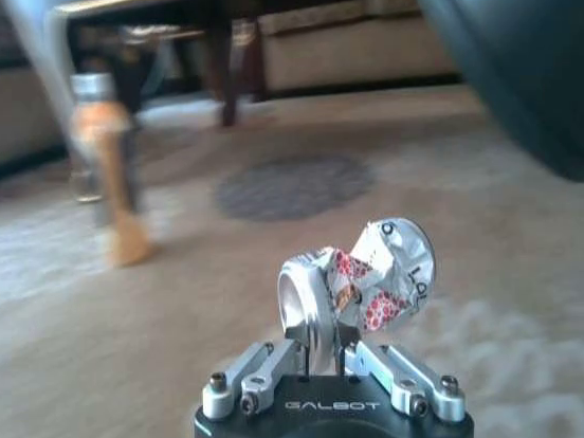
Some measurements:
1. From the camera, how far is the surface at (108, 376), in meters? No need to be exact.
It's roughly 0.36 m from the lens.
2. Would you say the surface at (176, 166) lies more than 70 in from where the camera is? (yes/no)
no
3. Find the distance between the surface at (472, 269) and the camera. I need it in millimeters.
Close to 417 mm.
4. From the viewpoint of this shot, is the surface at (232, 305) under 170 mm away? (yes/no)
no
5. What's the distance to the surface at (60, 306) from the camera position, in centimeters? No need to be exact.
Around 48 cm.
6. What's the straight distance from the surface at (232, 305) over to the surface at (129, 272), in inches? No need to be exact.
Approximately 8 in.
